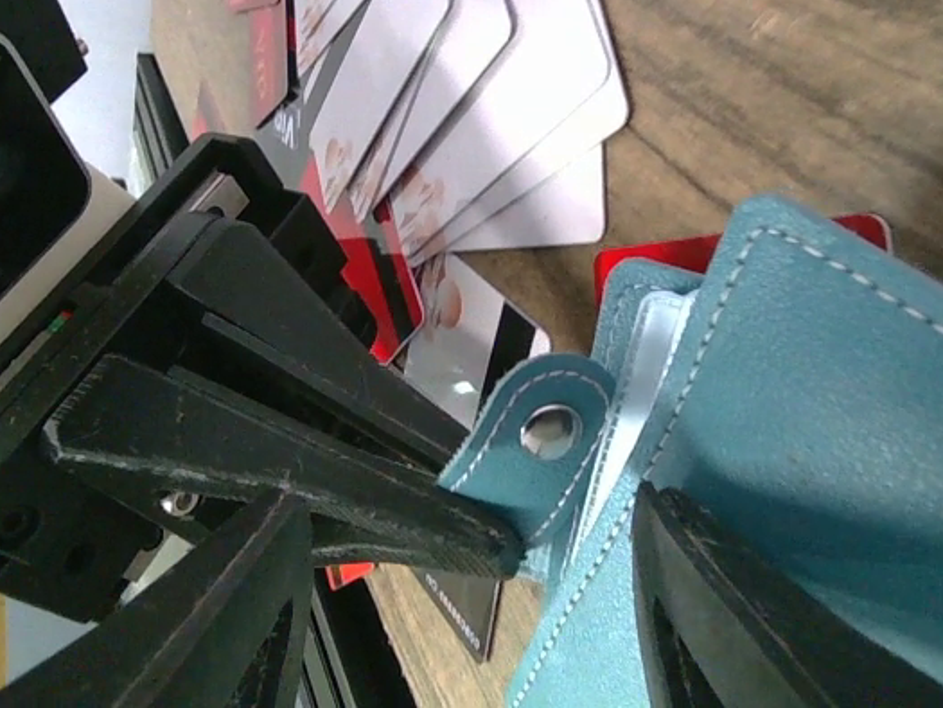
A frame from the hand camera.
If a depth map placed the red card seen at (690,254) at the distance where the white card seen at (406,8) really is, would the mapped distance for the red card seen at (690,254) be too low or too high?
Too high.
If a detector's box for the white card seen at (406,8) landed squarely on the red card seen at (690,254), is the box displaced to the left or right of where it belongs?
Right.
If the arm adds an item to the left end of the row formed by the red card seen at (690,254) and the white card seen at (406,8), which one does it go next to, the red card seen at (690,254) or the white card seen at (406,8)?
The white card.
Rejecting the object shown lower in the frame, which of the red card seen at (690,254) or the white card seen at (406,8) would be chosen?
The white card.
To stretch a string straight from the camera to one object, which needs the longer string, the white card seen at (406,8) or the red card seen at (690,254)?
The white card.
